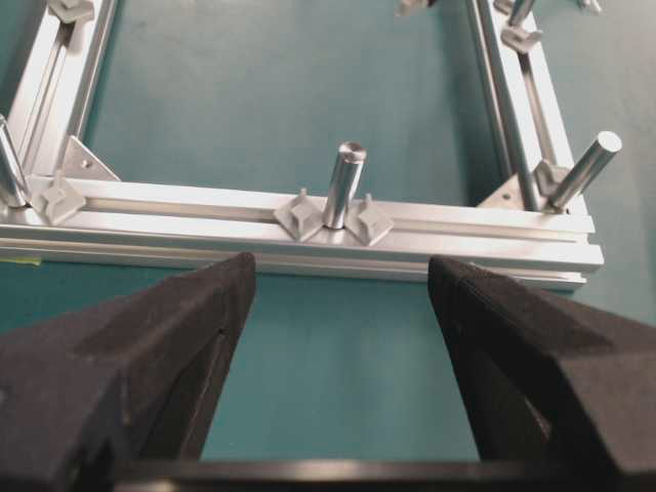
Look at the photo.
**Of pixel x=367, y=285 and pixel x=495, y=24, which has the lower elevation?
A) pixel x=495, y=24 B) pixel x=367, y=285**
B) pixel x=367, y=285

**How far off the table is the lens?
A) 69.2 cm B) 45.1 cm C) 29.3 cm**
C) 29.3 cm

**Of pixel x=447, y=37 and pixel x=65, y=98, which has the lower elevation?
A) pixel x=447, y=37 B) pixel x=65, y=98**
A) pixel x=447, y=37

